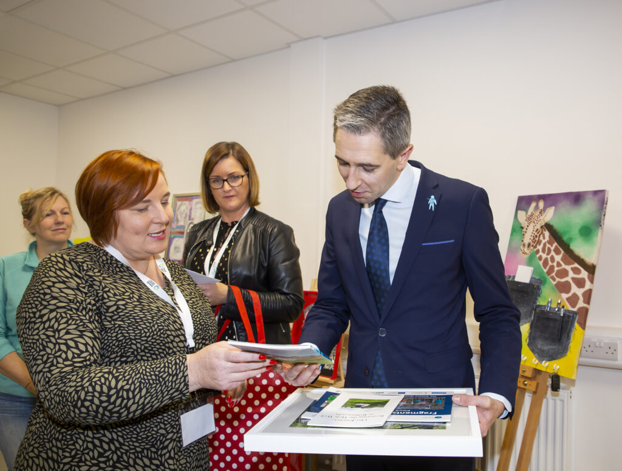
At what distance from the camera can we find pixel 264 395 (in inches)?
80.1

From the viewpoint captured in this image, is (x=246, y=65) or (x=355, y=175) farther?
(x=246, y=65)

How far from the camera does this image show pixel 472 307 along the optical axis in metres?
3.41

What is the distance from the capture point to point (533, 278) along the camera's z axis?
9.04 feet

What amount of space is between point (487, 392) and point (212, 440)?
1.12 m

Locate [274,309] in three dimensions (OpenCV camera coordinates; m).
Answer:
(-0.17, 0.35, 2.40)

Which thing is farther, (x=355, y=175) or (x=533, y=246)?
(x=533, y=246)

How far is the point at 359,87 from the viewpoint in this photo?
12.6 feet

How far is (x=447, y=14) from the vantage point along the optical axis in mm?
3461

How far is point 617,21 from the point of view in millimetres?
2850

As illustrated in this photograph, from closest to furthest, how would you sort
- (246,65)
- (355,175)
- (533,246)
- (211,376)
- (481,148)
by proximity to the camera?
(211,376)
(355,175)
(533,246)
(481,148)
(246,65)

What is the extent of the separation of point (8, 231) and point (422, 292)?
18.1 ft

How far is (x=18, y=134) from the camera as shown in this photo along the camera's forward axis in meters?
5.79

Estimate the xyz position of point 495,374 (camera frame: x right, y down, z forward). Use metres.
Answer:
(0.50, 0.38, 1.40)

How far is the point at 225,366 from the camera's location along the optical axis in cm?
124

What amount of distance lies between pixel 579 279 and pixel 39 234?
9.42 ft

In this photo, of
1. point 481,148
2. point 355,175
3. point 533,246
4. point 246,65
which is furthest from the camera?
point 246,65

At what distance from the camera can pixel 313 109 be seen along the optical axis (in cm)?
400

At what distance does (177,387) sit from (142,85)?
4718 millimetres

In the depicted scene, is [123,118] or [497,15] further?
[123,118]

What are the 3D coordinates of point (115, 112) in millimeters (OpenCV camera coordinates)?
(-2126, -1343, 5586)

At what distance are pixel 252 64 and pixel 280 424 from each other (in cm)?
388

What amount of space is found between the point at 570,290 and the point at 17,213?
219 inches
